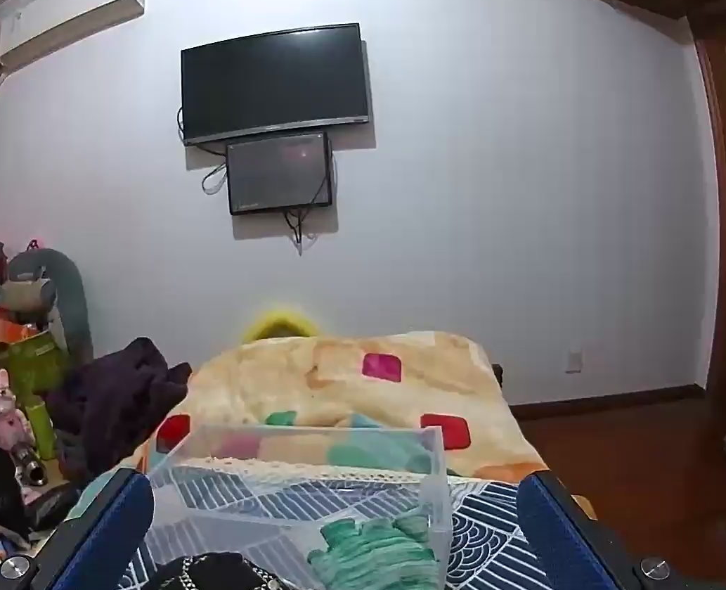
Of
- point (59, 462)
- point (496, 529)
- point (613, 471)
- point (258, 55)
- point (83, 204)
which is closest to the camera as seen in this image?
point (496, 529)

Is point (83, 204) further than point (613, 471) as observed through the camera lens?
Yes

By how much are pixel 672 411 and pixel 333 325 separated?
1.746 metres

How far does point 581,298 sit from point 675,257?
608 mm

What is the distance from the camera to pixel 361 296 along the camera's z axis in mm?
1724

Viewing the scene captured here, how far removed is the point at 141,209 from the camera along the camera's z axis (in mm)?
1641

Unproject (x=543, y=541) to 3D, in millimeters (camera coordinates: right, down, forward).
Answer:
(47, 60, 90)

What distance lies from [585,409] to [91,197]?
2448 mm

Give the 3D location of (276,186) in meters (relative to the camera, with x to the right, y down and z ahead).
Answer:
(-0.315, -0.413, 1.572)

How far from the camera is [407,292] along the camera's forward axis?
172.6cm

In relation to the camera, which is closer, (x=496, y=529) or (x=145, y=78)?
(x=496, y=529)

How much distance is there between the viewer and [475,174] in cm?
165.1

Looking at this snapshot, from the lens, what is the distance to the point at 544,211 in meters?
1.678

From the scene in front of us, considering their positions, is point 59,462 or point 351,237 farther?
point 351,237

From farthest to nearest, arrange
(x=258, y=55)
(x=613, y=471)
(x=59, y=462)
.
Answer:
(x=258, y=55) > (x=613, y=471) > (x=59, y=462)

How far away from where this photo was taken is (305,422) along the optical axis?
71.5cm

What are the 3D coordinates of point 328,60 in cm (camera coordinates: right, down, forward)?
(-11.5, -91.4, 150.4)

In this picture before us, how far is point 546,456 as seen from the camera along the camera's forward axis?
150.7 cm

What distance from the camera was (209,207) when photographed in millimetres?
1653

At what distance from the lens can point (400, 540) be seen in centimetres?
23.6

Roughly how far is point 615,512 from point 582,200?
1.236 m

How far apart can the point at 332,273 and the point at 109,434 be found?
1097 millimetres

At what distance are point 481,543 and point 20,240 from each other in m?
2.248
